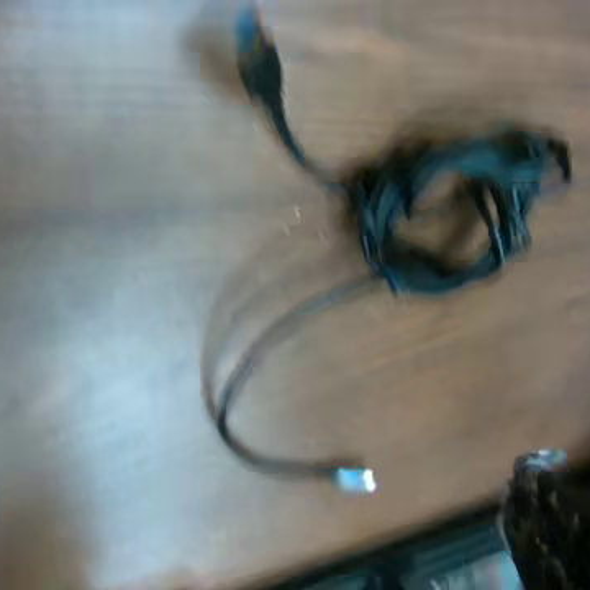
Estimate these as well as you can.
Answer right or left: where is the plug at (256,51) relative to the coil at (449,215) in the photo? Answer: left
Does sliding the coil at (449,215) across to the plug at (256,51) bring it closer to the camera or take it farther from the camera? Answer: closer
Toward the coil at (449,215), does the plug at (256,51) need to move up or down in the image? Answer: down
